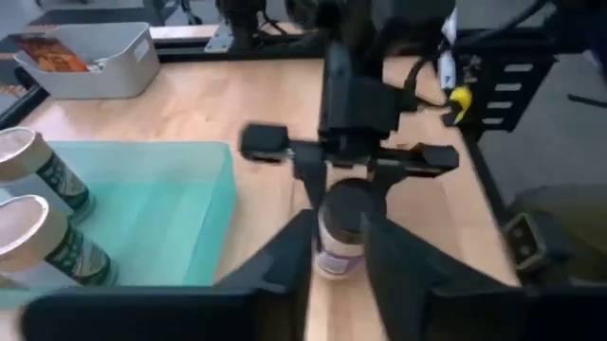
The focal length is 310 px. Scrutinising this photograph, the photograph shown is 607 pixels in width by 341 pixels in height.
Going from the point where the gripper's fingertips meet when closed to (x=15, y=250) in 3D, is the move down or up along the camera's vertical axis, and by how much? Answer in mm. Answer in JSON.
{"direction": "down", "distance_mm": 38}

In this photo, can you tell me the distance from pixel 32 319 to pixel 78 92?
0.655 m

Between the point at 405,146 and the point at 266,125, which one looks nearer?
the point at 266,125

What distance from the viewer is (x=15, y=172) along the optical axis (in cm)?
30.1

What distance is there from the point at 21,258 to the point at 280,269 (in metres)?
0.272

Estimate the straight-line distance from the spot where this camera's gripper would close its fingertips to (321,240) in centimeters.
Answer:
14.1

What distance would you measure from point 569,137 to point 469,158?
164.1cm

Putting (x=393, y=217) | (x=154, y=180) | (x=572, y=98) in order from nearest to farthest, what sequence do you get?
(x=393, y=217) → (x=154, y=180) → (x=572, y=98)

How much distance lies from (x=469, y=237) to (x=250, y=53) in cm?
50.6

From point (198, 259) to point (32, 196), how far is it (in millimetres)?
146

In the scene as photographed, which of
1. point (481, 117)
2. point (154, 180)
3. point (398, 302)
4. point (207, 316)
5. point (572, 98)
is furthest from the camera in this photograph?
point (572, 98)

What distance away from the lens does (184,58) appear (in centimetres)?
62.8

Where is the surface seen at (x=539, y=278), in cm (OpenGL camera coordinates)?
(21.4, -9.7, -27.9)

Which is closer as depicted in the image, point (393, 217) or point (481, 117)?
point (393, 217)

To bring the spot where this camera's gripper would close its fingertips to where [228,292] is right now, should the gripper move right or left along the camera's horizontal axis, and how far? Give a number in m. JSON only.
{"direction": "left", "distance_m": 0.019}

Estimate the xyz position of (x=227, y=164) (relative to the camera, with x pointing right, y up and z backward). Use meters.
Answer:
(-0.088, 0.010, -0.345)

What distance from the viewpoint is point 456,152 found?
257 millimetres

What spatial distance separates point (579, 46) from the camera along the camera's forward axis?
56.7cm

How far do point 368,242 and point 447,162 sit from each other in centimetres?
18.5

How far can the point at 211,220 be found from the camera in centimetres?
30.5

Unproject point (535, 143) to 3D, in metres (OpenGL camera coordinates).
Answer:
(1.181, 0.155, -1.565)

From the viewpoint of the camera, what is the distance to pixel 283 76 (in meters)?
0.575

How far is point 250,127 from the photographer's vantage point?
0.256 metres

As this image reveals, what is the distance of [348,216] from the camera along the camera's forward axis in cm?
22.3

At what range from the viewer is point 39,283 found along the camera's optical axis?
0.255m

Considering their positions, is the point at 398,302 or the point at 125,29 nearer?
the point at 398,302

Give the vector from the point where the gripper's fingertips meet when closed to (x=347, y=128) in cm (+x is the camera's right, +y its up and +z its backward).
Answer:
(2.2, 5.4, -13.0)
